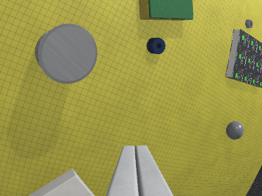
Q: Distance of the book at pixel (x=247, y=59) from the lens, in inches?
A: 21.8 inches
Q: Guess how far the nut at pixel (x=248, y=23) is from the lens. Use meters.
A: 0.542 meters
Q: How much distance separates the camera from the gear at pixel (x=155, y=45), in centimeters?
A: 39.8 centimeters
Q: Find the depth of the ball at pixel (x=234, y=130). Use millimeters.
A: 567 millimeters
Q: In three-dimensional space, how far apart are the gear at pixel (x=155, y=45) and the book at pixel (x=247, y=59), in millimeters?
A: 331 millimeters
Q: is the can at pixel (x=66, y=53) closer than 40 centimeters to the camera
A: yes
